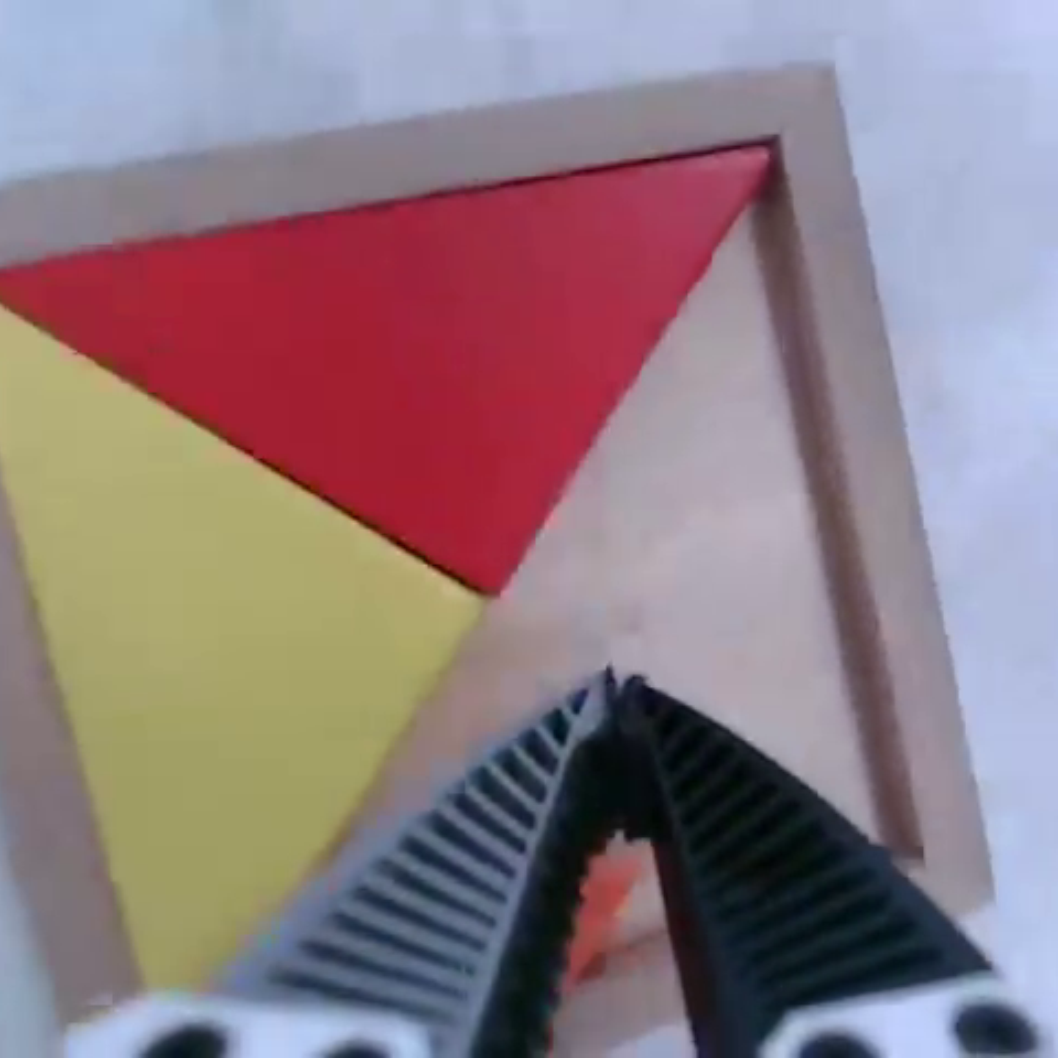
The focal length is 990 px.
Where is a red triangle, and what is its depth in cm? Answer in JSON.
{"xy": [415, 355], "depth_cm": 11.9}
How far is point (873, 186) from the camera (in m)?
0.141
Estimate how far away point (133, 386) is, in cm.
11.2
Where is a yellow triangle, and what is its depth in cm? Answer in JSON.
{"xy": [217, 664], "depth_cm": 11.4}
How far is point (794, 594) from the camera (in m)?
0.136
